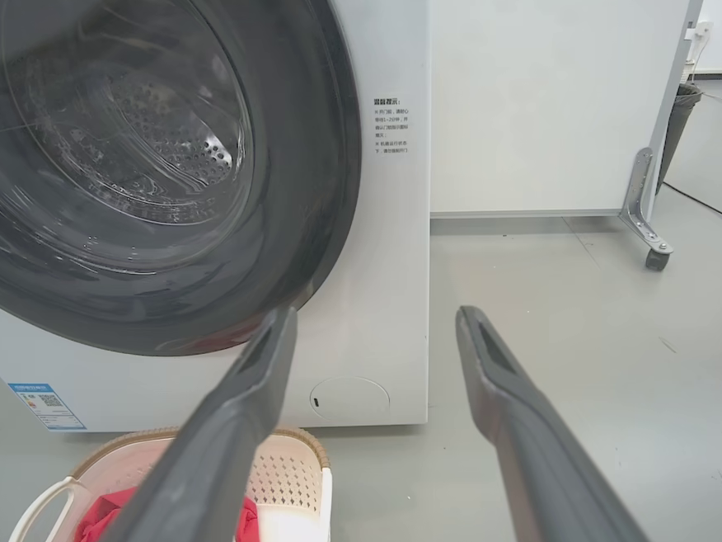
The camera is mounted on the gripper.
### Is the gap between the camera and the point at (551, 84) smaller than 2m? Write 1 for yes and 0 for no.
1

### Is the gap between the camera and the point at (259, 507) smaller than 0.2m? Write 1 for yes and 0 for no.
0

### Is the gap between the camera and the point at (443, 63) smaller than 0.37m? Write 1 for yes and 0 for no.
0

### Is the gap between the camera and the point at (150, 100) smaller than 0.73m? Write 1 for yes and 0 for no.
1

